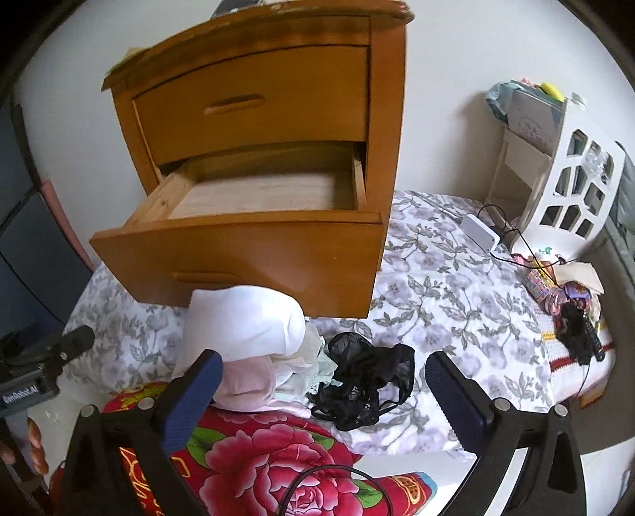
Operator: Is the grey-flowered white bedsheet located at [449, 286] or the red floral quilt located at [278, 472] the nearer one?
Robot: the red floral quilt
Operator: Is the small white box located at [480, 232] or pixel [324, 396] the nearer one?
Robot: pixel [324, 396]
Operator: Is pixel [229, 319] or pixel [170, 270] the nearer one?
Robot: pixel [229, 319]
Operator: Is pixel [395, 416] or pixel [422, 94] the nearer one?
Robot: pixel [395, 416]
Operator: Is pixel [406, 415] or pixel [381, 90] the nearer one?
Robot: pixel [381, 90]
